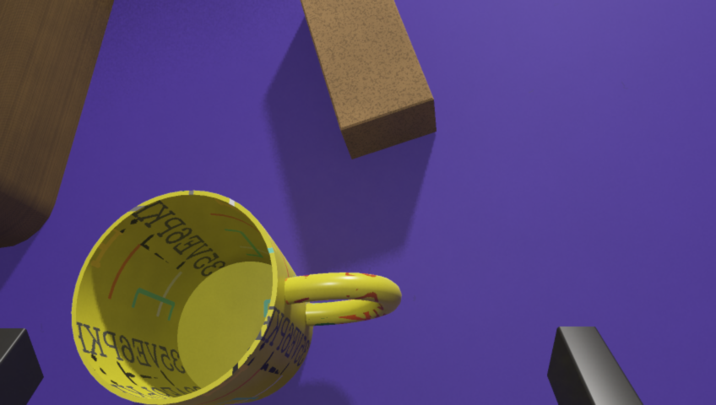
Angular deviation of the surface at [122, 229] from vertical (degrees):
2
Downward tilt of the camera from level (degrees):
65
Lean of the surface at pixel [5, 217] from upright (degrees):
0
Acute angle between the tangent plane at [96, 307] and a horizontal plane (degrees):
87
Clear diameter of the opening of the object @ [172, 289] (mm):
75
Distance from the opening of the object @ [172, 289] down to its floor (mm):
72
